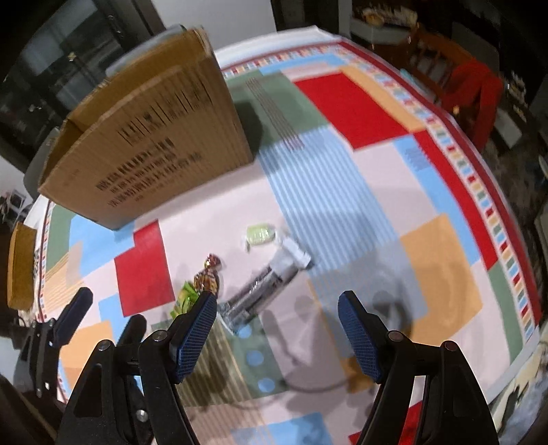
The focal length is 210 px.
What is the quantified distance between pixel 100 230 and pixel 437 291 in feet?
1.524

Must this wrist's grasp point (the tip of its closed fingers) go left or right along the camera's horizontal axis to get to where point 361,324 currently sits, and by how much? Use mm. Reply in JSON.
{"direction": "right", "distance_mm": 38}

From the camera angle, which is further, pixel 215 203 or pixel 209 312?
pixel 215 203

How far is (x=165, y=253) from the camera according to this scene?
0.221 m

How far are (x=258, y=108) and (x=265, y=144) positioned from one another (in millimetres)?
79

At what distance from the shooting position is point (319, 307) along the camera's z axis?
7.19 inches

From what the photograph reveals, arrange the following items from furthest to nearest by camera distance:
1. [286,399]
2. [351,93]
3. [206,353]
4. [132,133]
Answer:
[351,93], [206,353], [286,399], [132,133]

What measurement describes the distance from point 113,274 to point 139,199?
0.116 metres

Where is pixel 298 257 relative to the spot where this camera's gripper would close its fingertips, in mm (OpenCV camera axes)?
(17, -18, 54)

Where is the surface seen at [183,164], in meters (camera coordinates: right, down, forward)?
(-0.096, -0.073, 0.193)

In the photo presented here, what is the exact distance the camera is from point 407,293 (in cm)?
17.2

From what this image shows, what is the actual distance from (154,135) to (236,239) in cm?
13.0

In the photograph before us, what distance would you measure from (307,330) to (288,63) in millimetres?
441

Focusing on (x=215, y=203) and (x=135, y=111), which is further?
(x=215, y=203)

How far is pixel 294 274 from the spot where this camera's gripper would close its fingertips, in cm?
6.7

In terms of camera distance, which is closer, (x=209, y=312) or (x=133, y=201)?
(x=209, y=312)

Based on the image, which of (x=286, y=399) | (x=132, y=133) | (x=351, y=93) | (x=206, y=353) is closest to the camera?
(x=132, y=133)

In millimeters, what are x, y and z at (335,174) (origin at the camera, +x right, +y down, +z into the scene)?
(64, -67, 219)

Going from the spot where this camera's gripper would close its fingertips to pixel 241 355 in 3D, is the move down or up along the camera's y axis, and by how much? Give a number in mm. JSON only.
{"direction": "down", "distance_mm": 78}

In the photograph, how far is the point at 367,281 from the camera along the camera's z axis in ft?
0.599

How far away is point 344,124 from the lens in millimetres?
240

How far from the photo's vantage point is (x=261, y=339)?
0.181 metres

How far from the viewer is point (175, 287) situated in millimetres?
208

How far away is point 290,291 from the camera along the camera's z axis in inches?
7.51

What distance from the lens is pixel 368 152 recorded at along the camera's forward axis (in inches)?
8.71

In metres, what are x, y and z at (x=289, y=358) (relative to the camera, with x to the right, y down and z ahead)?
(0.011, 0.113, 0.172)

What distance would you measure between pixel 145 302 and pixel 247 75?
0.410m
